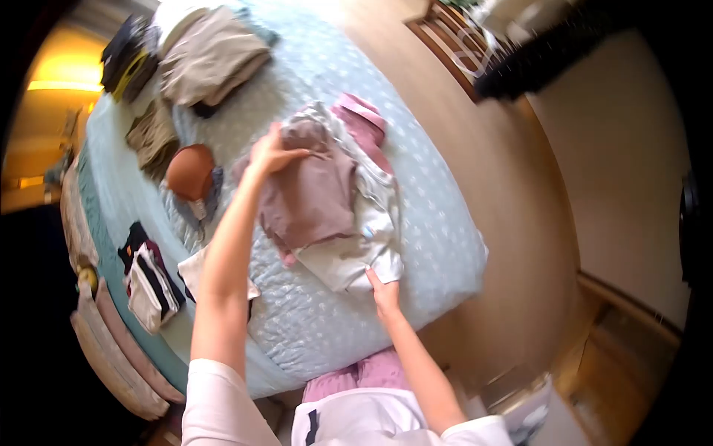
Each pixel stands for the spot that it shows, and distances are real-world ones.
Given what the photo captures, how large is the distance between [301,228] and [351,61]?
412 mm

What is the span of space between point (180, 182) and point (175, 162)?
0.055m

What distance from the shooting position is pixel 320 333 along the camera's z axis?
22.44 inches

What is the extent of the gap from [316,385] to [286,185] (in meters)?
0.553

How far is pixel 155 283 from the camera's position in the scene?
51.7cm

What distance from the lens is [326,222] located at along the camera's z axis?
1.511 feet

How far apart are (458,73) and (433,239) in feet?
3.458

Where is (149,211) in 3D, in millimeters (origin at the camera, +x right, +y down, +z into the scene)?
(-652, -56, 547)

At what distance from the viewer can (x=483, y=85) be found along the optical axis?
80.0 cm

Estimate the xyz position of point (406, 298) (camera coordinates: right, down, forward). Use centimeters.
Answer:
(14.6, 17.2, 53.9)

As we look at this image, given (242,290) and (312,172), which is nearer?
(242,290)

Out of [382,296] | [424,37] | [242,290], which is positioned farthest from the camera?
[424,37]

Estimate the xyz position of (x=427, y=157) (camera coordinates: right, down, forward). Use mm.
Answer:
(181, -162, 482)

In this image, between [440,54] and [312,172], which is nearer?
[312,172]

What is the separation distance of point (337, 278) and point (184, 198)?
0.436m

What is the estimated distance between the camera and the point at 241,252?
293mm

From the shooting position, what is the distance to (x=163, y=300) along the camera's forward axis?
0.508 m

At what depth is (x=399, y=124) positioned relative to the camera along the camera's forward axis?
47.1 centimetres

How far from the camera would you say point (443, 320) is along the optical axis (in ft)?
3.573

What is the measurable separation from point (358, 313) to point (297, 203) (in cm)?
30.7

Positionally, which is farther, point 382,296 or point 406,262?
point 406,262

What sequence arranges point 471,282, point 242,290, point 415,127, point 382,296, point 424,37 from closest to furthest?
point 242,290 < point 382,296 < point 415,127 < point 471,282 < point 424,37

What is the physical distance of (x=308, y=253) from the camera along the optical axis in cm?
50.5
